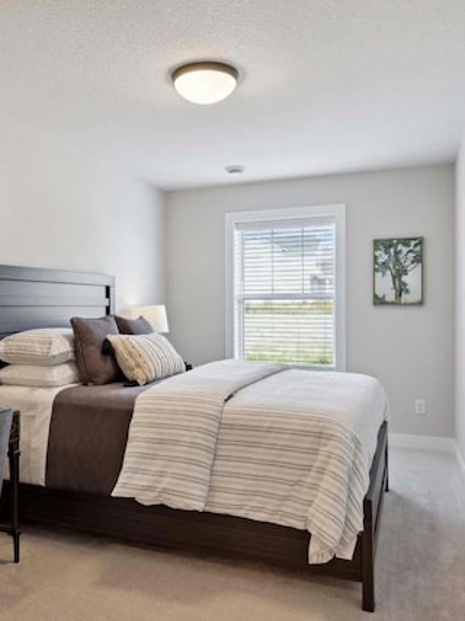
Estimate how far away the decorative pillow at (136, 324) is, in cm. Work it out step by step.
Edges: (116, 325), (151, 326)
Actual size ≈ 25.2 cm
Size in the image = √((151 - 116)² + (326 - 325)²) = 35 px
Focal length ≈ 540 px
Depth = focal length · actual size / size in the image = 540 · 25.2 / 35 = 388.8 cm
